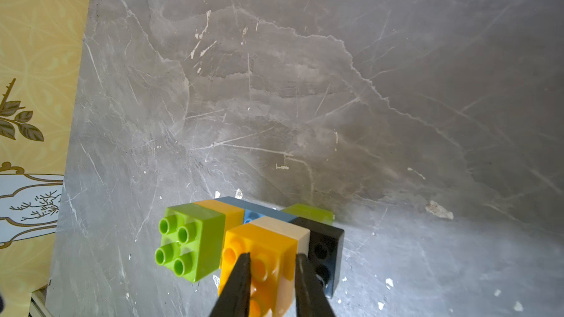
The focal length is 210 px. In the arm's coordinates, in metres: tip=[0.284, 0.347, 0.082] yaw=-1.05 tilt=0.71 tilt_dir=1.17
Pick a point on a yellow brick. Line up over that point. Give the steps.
Yellow brick: at (269, 243)
Where the gripper would land: (272, 264)
Gap right in the picture ≈ 0.002 m
Gap up in the picture ≈ 0.012 m
Picture right, in the arm's axes = (cos(yaw), sin(yaw)) = (cos(-1.05), sin(-1.05)) = (0.498, -0.867)
Picture up, in the arm's axes = (-sin(yaw), cos(yaw)) = (0.867, 0.498)
Move = gap right × picture right + gap up × picture up = 0.002 × (0.498, -0.867) + 0.012 × (0.867, 0.498) = (0.011, 0.004) m
Target = tip + move = (0.284, 0.347) + (0.011, 0.004) = (0.295, 0.351) m
Distance to move = √(0.011² + 0.004²) = 0.012 m
Lined up to begin with (within 0.02 m)? 0.012 < 0.02, so yes
